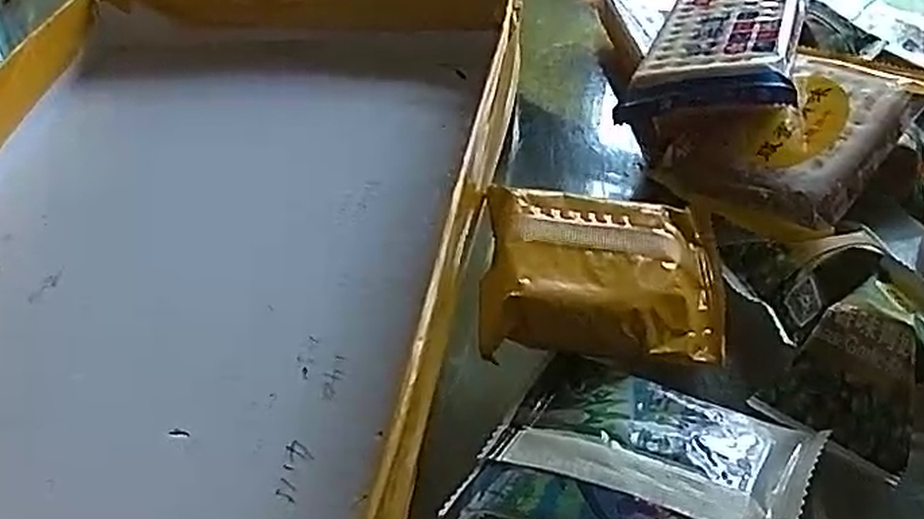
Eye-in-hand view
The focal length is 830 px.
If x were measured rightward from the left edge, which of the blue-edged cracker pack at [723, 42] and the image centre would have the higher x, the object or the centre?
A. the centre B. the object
B

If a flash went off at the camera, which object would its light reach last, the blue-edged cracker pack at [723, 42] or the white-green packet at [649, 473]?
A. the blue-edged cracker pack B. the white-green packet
A

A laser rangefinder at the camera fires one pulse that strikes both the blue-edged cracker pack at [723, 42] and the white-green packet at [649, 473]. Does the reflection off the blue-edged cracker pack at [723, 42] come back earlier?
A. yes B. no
B

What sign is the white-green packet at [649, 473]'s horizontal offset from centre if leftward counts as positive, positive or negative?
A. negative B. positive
A

